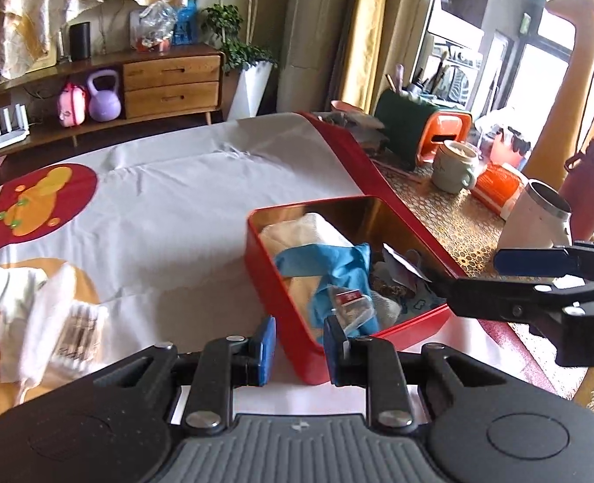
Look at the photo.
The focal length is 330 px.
Compare the white printed table at (180, 198) with the red label at (348, 296): which one is closer to the camera? -> The red label.
Answer this for the image: point (425, 23) closer to the camera than the crumpled blue glove at (329, 259)? -> No.
How far back from the lens is the open red metal tin at (285, 338)? -> 289 mm.
Report the depth value at point (510, 168). -> 561 mm.
Camera distance of the cotton-swab pack at (47, 321)? -> 235 mm.
Distance from camera: which is greater, point (328, 145) or point (444, 387)? -> Point (328, 145).
Camera distance of point (523, 148)? -> 2097 mm.
If I'm looking through this camera, how far away is point (362, 62)? -> 1526 mm.
